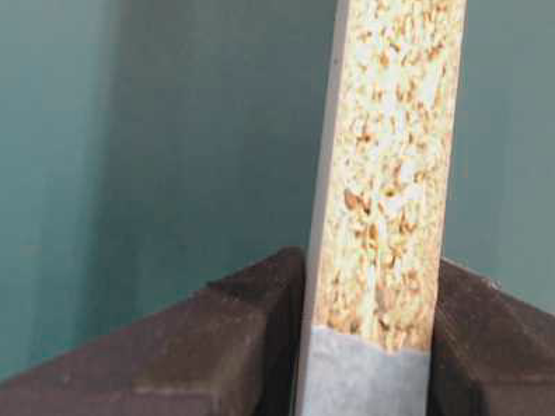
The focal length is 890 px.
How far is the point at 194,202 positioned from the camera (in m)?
0.166

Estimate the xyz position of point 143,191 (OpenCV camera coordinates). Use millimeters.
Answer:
(-25, -3, 166)

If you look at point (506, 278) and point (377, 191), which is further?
point (506, 278)

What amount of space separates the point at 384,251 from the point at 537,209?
0.064m

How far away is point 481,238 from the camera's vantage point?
165mm

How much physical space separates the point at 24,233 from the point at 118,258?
1.8cm

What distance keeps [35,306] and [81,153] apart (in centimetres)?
2.9

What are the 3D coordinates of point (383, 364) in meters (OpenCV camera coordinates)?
(0.014, 0.020, 0.114)

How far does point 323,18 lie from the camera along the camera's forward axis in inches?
6.60

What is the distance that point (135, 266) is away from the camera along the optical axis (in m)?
0.165

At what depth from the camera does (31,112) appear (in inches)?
6.63

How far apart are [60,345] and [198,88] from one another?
53 millimetres

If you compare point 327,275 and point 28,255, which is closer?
point 327,275

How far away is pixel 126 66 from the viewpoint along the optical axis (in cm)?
16.9

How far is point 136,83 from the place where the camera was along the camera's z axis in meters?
0.168

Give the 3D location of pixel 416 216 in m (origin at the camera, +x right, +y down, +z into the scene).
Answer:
(0.018, 0.001, 0.112)

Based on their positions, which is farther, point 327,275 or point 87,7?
point 87,7

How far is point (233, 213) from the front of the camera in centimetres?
16.6

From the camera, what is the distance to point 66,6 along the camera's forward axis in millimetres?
171

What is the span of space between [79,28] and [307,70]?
0.044 meters
